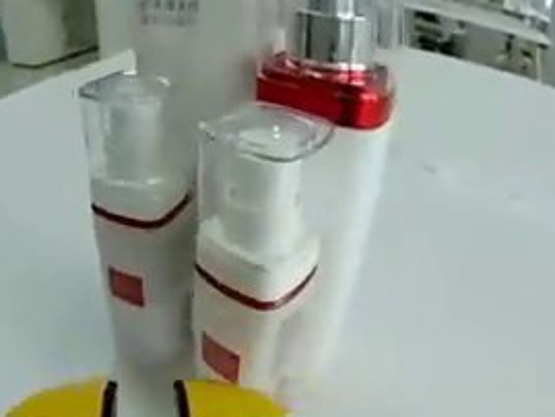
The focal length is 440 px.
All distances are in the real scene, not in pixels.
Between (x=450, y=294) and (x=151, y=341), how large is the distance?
0.552 feet

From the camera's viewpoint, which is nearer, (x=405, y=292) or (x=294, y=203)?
(x=294, y=203)

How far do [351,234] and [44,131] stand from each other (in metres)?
0.350

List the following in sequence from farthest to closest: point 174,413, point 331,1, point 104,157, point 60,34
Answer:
point 60,34
point 174,413
point 104,157
point 331,1

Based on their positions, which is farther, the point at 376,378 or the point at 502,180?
the point at 502,180

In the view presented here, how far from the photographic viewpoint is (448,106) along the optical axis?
20.92 inches

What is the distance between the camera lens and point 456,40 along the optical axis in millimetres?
3228

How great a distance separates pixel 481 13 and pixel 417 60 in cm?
217.7

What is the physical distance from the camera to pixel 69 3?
3.060m

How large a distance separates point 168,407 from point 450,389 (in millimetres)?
127

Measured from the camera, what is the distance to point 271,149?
101 mm

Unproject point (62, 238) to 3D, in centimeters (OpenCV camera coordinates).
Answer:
(-12.7, 1.9, 23.8)

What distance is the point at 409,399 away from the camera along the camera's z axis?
0.575 feet

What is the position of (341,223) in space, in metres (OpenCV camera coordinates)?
(0.018, 0.004, 0.122)

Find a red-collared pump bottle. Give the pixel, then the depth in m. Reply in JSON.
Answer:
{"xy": [353, 188], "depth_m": 0.118}

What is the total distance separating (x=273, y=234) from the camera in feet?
0.341

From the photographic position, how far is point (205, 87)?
0.423 feet

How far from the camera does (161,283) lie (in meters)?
0.142
